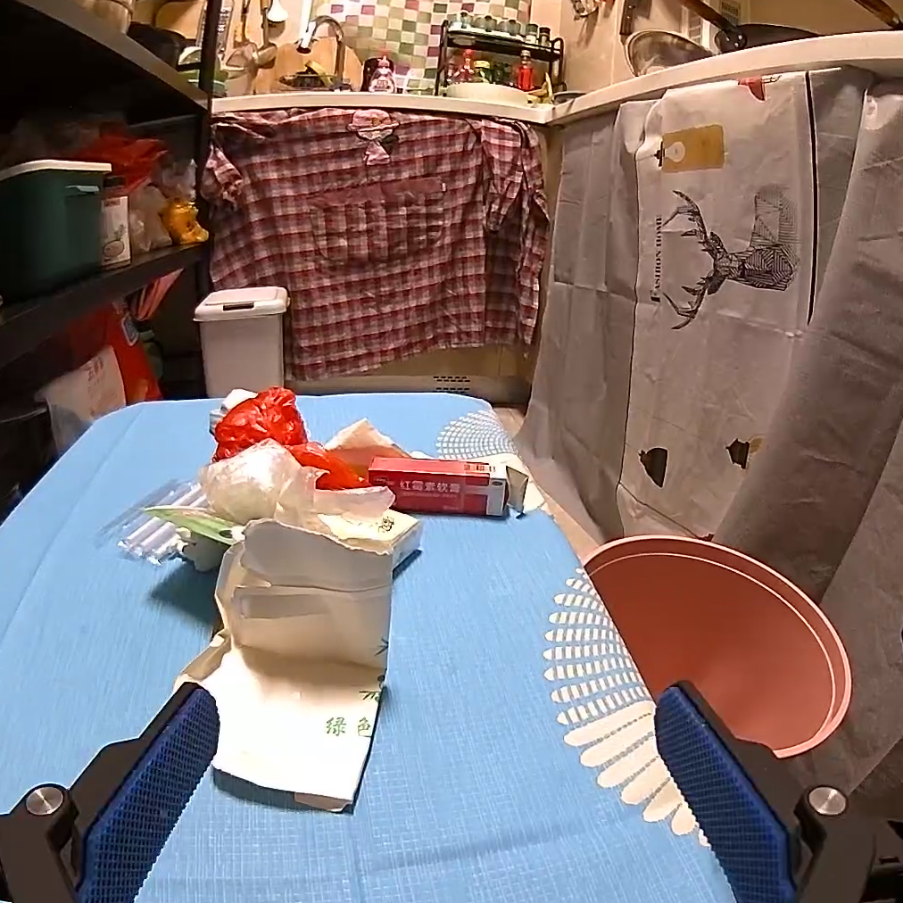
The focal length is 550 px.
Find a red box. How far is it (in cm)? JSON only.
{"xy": [426, 486], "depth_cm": 41.5}
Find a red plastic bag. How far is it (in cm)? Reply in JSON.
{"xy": [267, 418], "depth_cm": 40.2}
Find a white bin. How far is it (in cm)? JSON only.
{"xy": [242, 326], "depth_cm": 101.0}
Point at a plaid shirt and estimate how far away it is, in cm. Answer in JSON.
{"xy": [401, 233], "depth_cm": 115.8}
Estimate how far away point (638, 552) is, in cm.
47.3
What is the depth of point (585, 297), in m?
0.97
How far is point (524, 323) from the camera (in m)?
1.27
